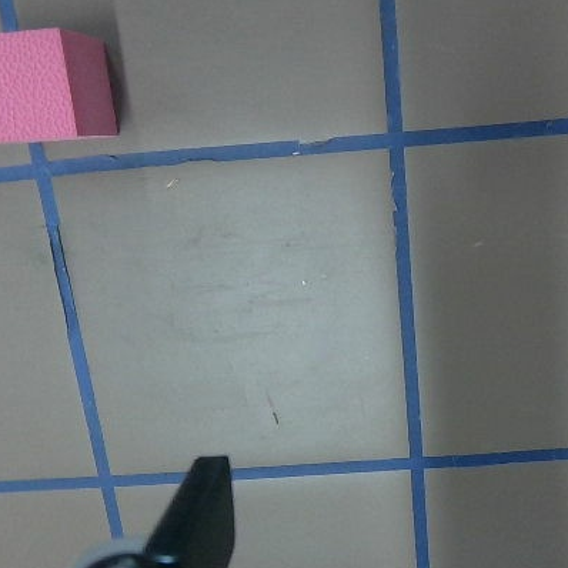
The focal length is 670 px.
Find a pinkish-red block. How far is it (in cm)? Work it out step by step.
Location: (37, 83)
Opposite edges: (32, 30), (42, 140)
Apparent size = √((42 - 32)² + (140 - 30)²) = 110 px
Physical size ≈ 5.9 cm
Distance from the camera = focal length × physical size / apparent size = 670 × 5.9 / 110 = 35.9 cm
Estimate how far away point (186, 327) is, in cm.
46.9
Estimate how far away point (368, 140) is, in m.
0.43
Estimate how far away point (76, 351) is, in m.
0.48
